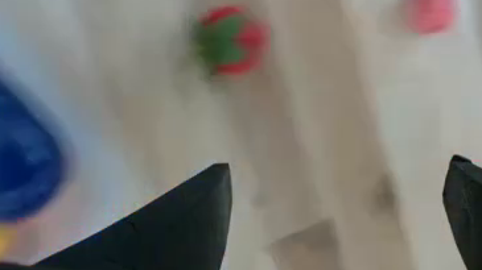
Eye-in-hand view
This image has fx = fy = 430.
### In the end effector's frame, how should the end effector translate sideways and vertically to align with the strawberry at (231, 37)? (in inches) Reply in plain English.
To line the gripper up with the strawberry at (231, 37) in its own frame, it should move 1.5 inches left and 0.8 inches up.

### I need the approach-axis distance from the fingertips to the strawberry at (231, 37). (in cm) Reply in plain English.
Only counting the approach direction, the strawberry at (231, 37) is forward of the fingertip plane by 8.7 centimeters.

